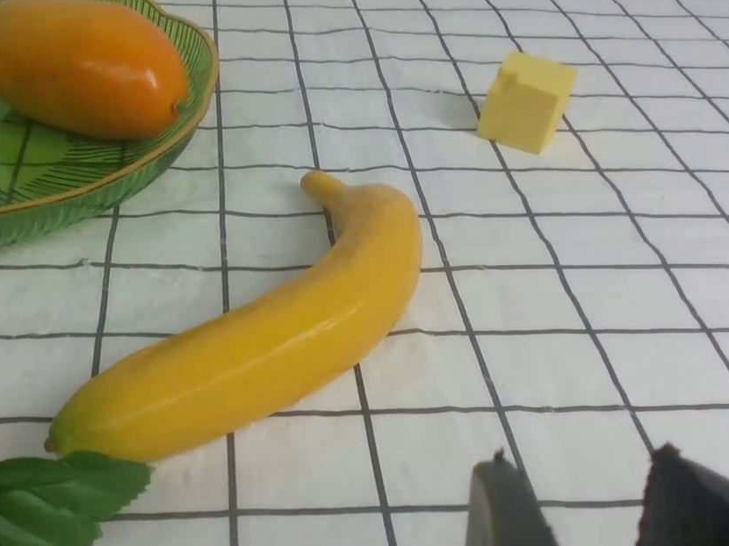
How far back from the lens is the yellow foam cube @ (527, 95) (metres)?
Estimated at 0.40 metres.
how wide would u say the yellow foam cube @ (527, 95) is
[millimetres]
Around 38 millimetres across.
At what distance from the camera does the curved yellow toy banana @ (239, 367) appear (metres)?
Somewhere near 0.25 metres.
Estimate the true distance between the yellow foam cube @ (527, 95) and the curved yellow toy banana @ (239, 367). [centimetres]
Around 24 centimetres, point to point.
